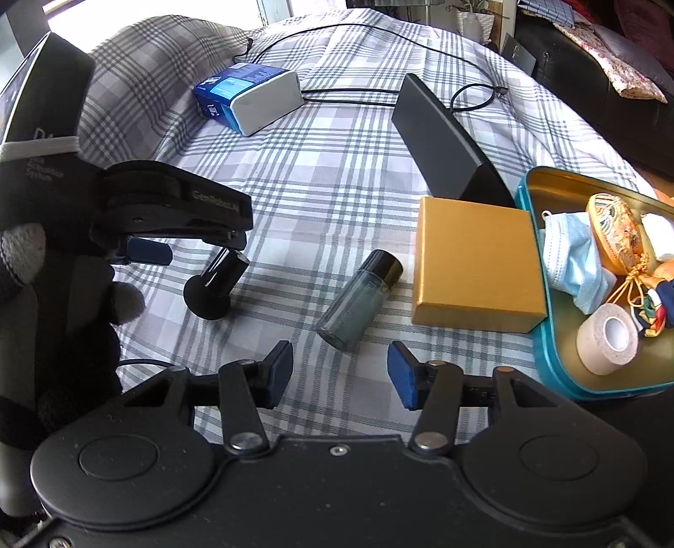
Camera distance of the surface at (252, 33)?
approximately 0.584 meters
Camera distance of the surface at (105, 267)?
approximately 0.122 meters
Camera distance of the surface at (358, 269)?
approximately 0.215 meters
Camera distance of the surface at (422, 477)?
approximately 0.047 meters
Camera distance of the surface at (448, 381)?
approximately 0.083 meters
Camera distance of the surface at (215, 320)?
approximately 0.217 meters
